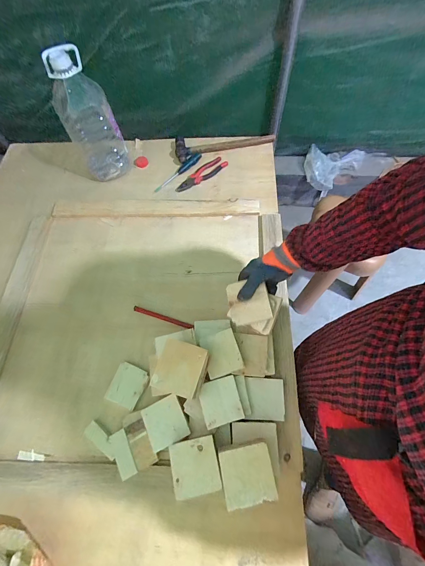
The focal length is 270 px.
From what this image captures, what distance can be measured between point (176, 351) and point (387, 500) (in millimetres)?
362

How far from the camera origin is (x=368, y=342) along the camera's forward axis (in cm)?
35.3

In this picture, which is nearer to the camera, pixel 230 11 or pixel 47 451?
pixel 47 451

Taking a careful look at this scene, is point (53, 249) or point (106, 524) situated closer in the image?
point (106, 524)

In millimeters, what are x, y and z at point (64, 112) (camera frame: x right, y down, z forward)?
(-404, -466, 733)

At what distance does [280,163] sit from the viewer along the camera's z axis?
1329 millimetres

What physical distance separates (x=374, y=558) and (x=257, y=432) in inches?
32.60

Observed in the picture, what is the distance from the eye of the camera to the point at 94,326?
686 mm

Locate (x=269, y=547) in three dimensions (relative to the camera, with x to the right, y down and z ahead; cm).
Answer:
(10.7, 50.0, 50.8)

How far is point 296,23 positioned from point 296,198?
740 millimetres

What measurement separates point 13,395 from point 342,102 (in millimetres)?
1460

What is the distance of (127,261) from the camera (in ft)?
2.518

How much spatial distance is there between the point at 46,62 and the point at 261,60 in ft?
2.355

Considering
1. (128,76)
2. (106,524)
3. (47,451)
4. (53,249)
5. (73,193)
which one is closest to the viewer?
(106,524)

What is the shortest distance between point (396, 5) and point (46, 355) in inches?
53.13

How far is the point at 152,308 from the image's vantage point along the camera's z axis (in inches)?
27.73

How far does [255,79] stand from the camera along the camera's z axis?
1065mm

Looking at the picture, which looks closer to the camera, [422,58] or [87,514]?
[87,514]

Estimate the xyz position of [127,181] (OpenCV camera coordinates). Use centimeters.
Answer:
(-27.5, -32.9, 86.9)

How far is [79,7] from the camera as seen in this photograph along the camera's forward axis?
0.857m

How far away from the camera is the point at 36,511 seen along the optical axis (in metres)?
0.536

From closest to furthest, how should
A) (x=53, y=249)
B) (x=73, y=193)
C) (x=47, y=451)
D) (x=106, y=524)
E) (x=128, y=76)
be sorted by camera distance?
(x=106, y=524) < (x=47, y=451) < (x=53, y=249) < (x=73, y=193) < (x=128, y=76)

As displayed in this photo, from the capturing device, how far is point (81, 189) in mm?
874
